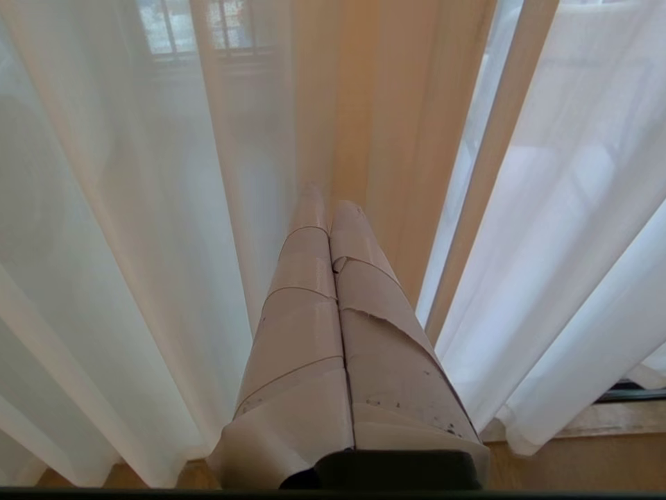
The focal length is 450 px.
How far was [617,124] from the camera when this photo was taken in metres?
0.54

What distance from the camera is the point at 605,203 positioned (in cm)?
60.1

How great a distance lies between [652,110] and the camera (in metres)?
0.52

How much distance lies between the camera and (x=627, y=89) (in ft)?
1.66

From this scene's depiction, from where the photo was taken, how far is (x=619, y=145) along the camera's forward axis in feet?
1.81

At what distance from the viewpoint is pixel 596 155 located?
565 millimetres

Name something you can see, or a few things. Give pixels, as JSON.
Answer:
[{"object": "curtains", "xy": [121, 278]}]
